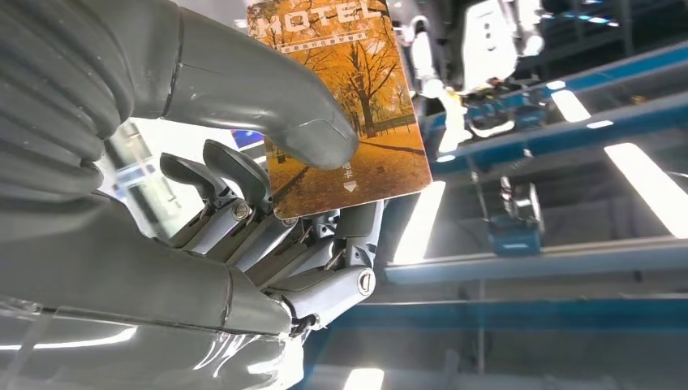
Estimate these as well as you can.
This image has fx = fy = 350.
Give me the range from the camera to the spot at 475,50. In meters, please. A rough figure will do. Maybe 1.61 m.
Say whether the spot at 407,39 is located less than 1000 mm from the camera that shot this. No.
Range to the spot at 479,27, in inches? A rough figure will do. Approximately 62 in.
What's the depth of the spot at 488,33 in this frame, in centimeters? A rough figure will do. About 159 cm.
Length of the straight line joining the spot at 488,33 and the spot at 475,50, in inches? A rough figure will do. Straight line: 4 in.
